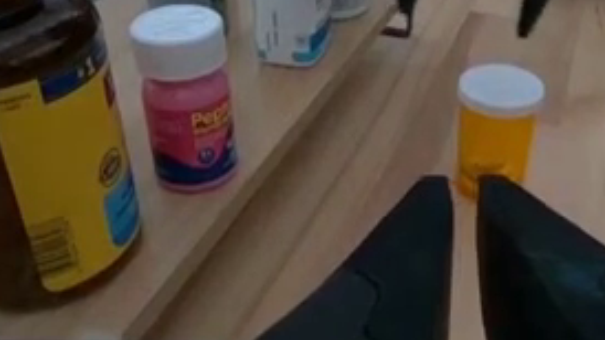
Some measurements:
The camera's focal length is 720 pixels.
| true distance the shelf @ (263, 115) to the point at (85, 109) | 0.146 metres |
| viewer distance to the shelf @ (263, 115) | 0.393 metres |
| the point at (341, 67) ↔ the point at (138, 255) distance | 0.178 metres |
| depth of the point at (471, 321) | 0.330 metres |
